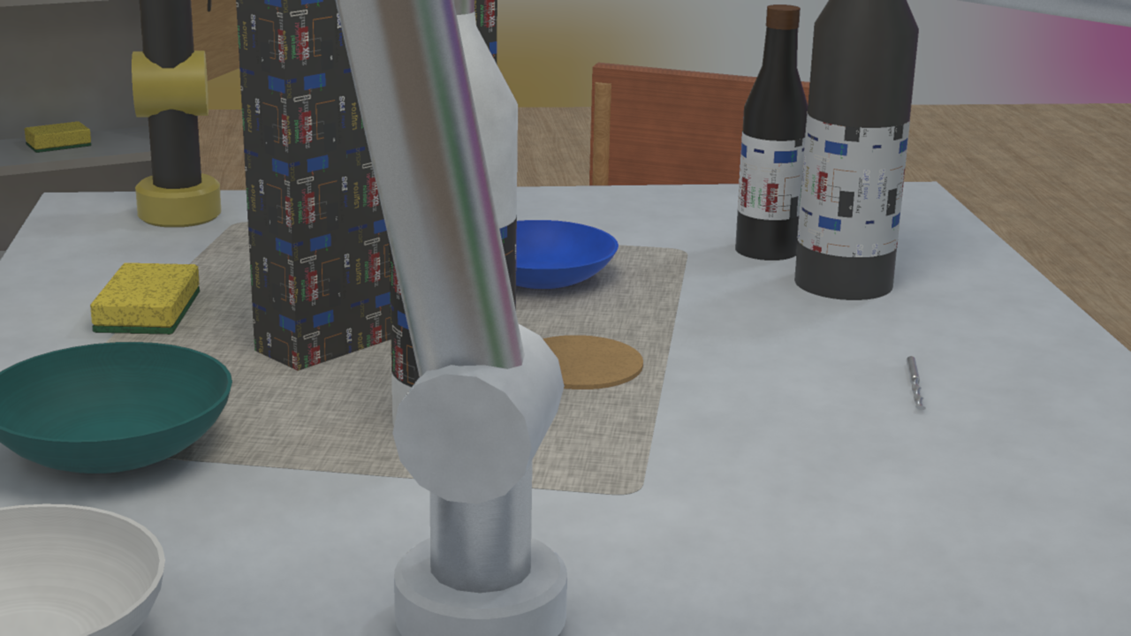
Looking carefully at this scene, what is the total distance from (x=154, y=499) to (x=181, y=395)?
0.127 metres

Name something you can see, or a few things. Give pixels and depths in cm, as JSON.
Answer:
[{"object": "sponge", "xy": [146, 299], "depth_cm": 130.8}]

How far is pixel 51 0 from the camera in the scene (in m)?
2.820

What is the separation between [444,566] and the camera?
88.1cm

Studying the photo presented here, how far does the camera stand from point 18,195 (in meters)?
3.092

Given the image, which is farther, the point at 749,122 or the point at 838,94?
the point at 749,122

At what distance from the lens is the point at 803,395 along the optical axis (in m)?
1.221

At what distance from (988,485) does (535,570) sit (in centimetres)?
35.6

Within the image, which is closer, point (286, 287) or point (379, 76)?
point (379, 76)

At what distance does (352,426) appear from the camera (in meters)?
1.152

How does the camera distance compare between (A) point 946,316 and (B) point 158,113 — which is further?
(B) point 158,113

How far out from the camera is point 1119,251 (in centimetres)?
450.6

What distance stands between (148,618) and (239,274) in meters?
0.573

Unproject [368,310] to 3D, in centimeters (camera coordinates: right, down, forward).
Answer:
(-15.6, -0.6, 127.9)

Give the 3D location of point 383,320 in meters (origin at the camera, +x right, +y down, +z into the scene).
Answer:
(-0.146, 0.002, 1.293)

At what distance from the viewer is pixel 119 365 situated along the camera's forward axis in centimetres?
117.0

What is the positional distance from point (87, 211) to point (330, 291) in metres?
0.473

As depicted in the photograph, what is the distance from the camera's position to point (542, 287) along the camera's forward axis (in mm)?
1408
